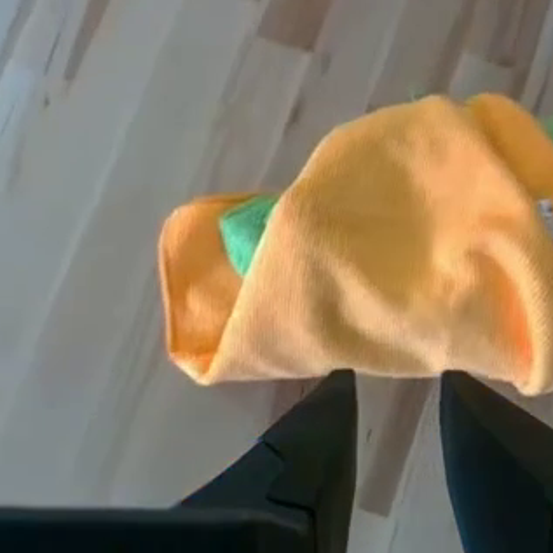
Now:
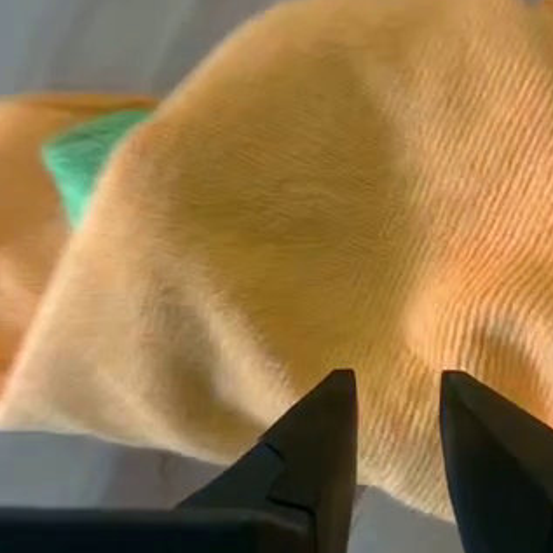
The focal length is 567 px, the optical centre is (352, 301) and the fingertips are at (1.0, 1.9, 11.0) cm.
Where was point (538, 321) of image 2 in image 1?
[498, 242]
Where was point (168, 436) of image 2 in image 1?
[316, 354]
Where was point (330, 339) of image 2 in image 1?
[399, 274]
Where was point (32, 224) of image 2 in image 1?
[208, 270]
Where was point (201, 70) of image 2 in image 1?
[310, 159]
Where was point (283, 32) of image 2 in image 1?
[347, 134]
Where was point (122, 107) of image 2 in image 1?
[250, 196]
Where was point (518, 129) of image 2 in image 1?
[467, 159]
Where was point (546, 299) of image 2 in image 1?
[499, 231]
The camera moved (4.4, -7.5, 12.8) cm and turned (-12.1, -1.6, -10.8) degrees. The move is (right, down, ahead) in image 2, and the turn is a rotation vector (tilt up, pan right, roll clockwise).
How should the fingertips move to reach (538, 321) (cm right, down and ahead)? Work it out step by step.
Match in image 1: (498, 242)
Lens distortion: small
With the camera's turn undone = (498, 242) rotated by (12.1, 1.6, 10.8) degrees = (542, 148)
Disparity in y = 148 − 321 = -173 px
Pixels from centre = 148 − 301 = -153 px
Depth = (focal length × move down − pixels from centre × move ahead) / disparity = (567 × (-7.5) − (-153) × 12.8) / (-173) = (-4252.5 − (-1958.4)) / (-173) = -2294.1 / (-173) = 13.3 cm
Right of the camera = (x − centre x) × depth / focal length = (538 − 352) × 13.3 / 567 = 4.4 cm
Down from the camera = (y − centre y) × depth / focal length = (321 − 301) × 13.3 / 567 = 0.5 cm
Offset = (right, down, depth) − fingertips = (4.4, 0.5, 13.3) − (1.0, 1.9, 11.0) = (3.4, -1.4, 2.3) cm
Between the fingers? no
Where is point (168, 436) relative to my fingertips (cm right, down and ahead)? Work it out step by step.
Match in image 1: (316, 354)
Lens distortion: small
With the camera's turn undone = (316, 354) rotated by (12.1, 1.6, 10.8) degrees = (334, 228)
Disparity in y = 228 − 436 = -208 px
Pixels from centre = 228 − 301 = -73 px
Depth = (focal length × move down − pixels from centre × move ahead) / disparity = (567 × (-7.5) − (-73) × 12.8) / (-208) = (-4252.5 − (-934.4)) / (-208) = -3318.1 / (-208) = 16.0 cm
Right of the camera = (x − centre x) × depth / focal length = (168 − 352) × 16.0 / 567 = -5.2 cm
Down from the camera = (y − centre y) × depth / focal length = (436 − 301) × 16.0 / 567 = 3.8 cm
Offset = (right, down, depth) − fingertips = (-5.2, 3.8, 16.0) − (1.0, 1.9, 11.0) = (-6.2, 1.9, 5.0) cm
Between the fingers? no
